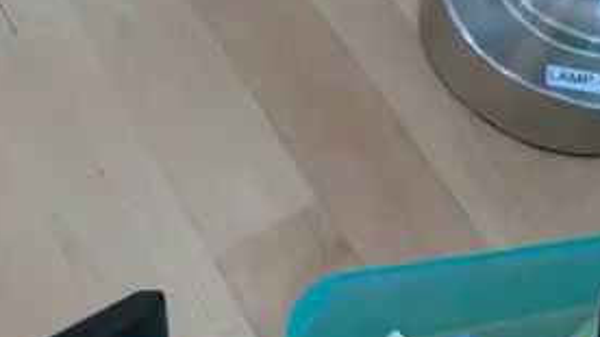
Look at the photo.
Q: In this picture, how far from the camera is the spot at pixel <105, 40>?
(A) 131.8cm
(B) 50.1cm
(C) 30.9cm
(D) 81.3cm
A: C
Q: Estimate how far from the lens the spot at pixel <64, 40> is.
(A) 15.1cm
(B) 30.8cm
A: B
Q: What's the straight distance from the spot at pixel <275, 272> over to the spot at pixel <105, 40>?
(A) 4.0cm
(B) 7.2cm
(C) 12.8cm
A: C
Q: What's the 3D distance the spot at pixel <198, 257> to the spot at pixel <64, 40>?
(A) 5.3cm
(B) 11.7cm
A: B
